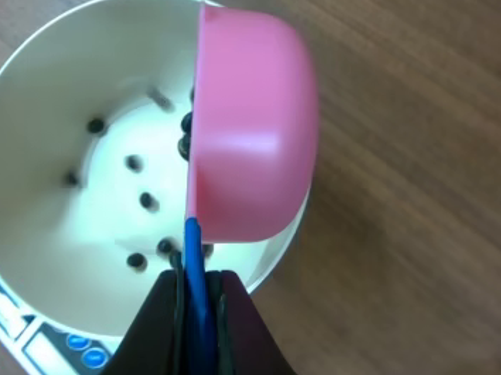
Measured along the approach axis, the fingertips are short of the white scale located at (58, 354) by 12 centimetres.
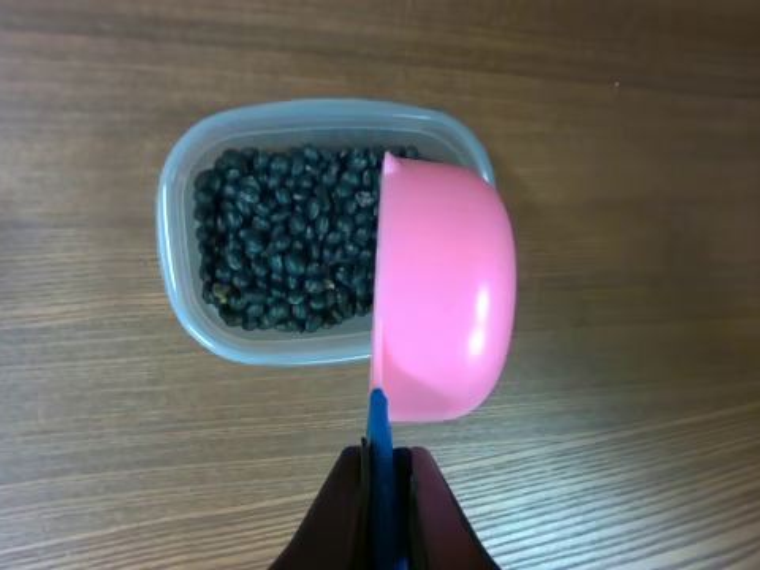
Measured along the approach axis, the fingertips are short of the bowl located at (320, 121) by 18 centimetres.
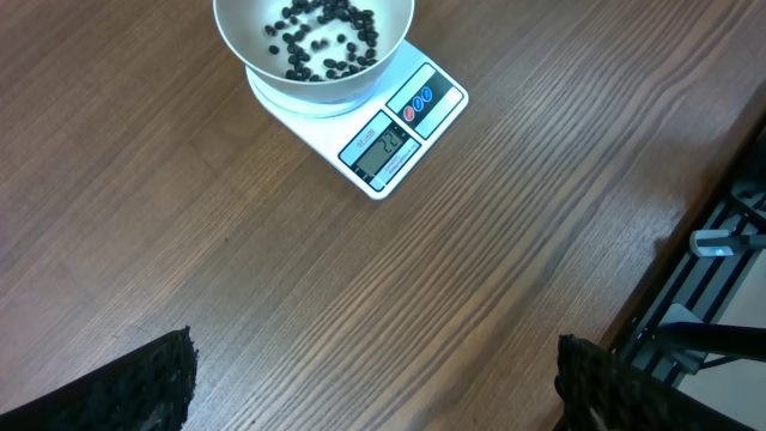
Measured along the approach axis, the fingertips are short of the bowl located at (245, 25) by 33 centimetres.
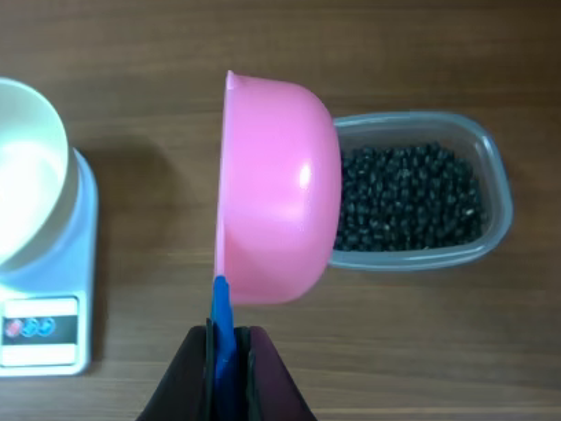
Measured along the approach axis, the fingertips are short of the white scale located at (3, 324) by 22 centimetres.
